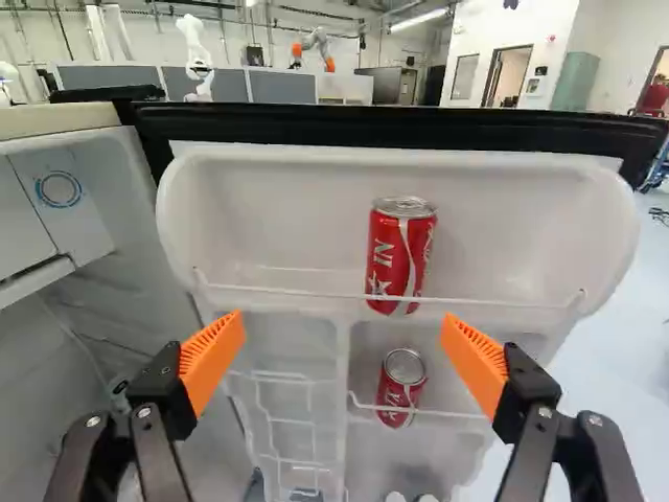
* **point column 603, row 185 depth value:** 19.4 cm
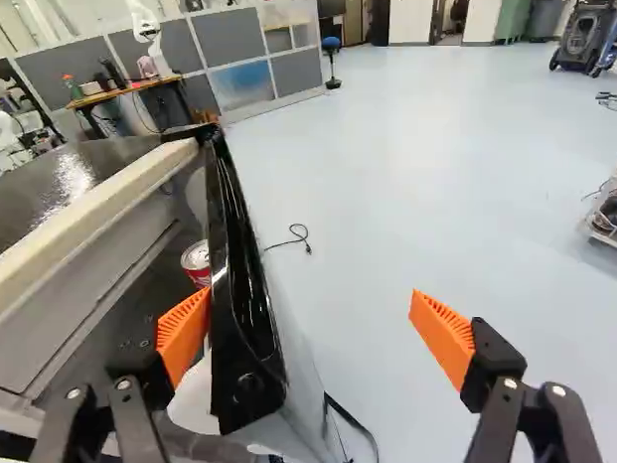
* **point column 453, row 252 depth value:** 115.2 cm
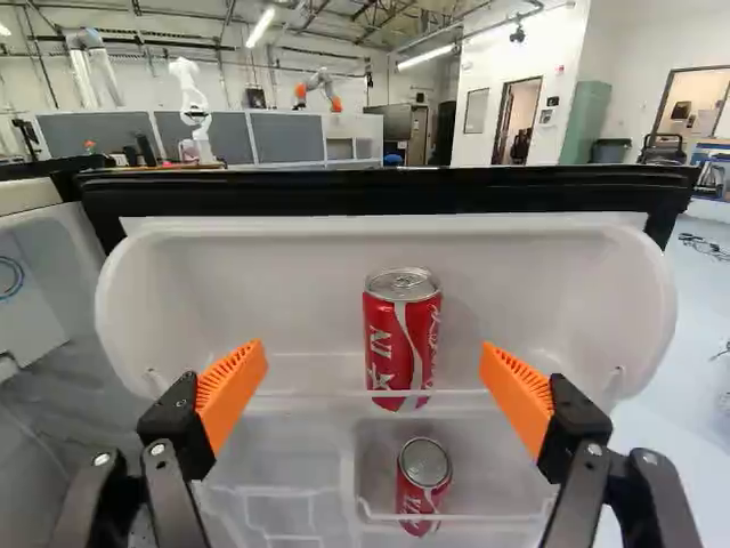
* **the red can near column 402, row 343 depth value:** 18.2 cm
